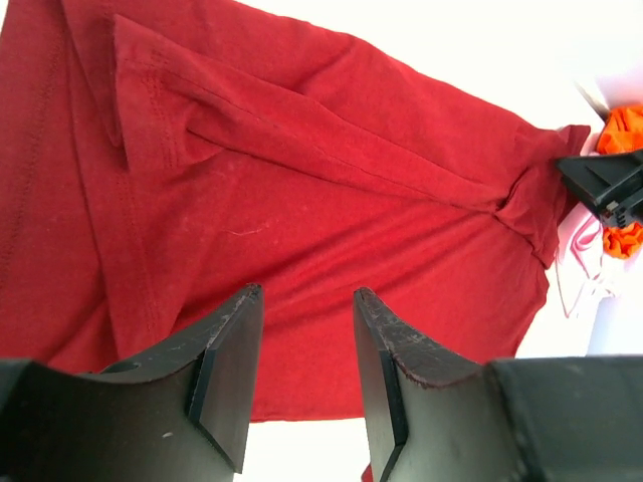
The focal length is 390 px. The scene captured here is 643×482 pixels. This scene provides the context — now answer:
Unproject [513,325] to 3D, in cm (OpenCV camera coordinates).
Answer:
(25.5, 10.6, 52.5)

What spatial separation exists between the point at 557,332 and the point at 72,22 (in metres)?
0.721

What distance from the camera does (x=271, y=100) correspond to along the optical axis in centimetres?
24.0

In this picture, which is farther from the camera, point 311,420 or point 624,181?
point 624,181

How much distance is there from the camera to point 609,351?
76.7 cm

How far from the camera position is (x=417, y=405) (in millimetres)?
74

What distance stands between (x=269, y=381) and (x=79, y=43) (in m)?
0.243

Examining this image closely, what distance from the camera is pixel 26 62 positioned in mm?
184

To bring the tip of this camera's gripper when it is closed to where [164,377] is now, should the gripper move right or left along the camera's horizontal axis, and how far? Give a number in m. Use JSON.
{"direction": "left", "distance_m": 0.024}

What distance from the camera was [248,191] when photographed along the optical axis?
26.3 centimetres

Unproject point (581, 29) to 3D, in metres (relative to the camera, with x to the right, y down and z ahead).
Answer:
(0.314, -0.265, 0.475)

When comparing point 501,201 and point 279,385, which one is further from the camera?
point 501,201

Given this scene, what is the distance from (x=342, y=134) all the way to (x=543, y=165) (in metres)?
0.330

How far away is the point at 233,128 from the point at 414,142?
175 millimetres

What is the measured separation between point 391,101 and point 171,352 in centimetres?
28.3

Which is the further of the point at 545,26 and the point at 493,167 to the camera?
the point at 545,26

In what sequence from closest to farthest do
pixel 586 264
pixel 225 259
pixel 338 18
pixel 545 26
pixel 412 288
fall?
pixel 225 259, pixel 338 18, pixel 412 288, pixel 545 26, pixel 586 264

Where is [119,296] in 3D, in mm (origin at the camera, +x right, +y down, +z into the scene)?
(-111, 27, 212)

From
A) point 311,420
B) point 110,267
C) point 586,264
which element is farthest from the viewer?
point 586,264

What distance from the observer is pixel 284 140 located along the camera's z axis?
24.7 cm

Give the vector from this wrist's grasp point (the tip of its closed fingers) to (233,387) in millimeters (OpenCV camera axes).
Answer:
(-19, 23, -41)

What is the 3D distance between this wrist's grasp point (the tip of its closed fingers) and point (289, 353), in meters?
0.174

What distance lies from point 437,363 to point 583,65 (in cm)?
64.5

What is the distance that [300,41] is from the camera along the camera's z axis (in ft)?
0.849

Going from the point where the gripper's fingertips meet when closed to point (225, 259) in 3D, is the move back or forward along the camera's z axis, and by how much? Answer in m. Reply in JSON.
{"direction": "forward", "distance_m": 0.112}

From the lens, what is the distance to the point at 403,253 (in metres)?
0.365

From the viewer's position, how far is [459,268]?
42.7 cm
